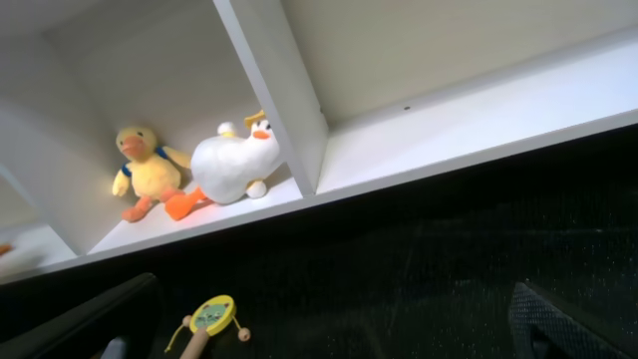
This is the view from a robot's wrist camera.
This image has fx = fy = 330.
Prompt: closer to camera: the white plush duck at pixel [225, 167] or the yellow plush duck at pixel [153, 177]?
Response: the white plush duck

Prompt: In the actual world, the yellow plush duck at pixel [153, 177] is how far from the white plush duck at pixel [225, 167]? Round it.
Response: approximately 6 inches

